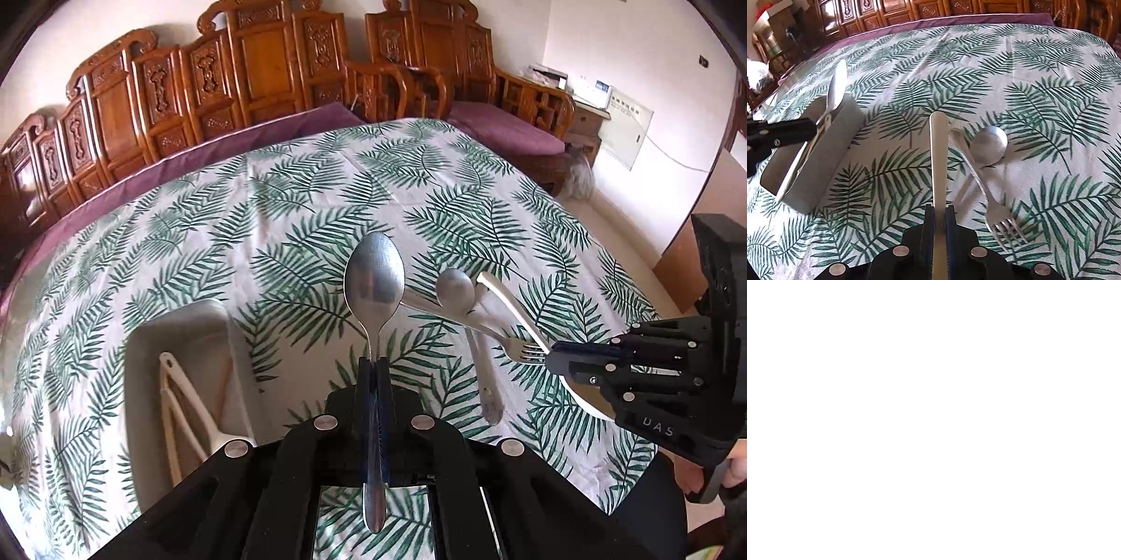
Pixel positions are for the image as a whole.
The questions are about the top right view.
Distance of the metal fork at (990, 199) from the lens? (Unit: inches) 8.0 inches
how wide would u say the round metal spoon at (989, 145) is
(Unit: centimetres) 4.6 centimetres
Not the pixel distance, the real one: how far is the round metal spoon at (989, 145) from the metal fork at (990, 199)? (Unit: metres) 0.065 metres
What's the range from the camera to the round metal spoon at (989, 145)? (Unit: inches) 9.1 inches
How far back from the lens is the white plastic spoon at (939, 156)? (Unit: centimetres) 13.5 centimetres
